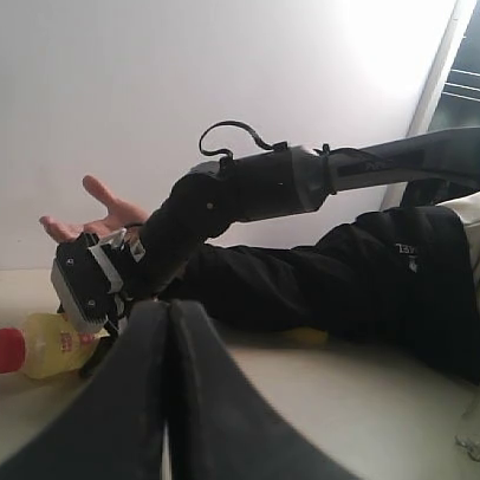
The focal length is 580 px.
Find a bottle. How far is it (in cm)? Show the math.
Pixel: (44, 349)
Edge pixels: (43, 313), (43, 377)
Apparent size = 377 − 313 = 64 px
Physical size ≈ 6.0 cm
Distance = focal length × physical size / apparent size = 580 × 6.0 / 64 = 54.4 cm
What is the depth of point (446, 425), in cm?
68.1
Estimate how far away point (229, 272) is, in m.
0.71
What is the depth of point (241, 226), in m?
1.10
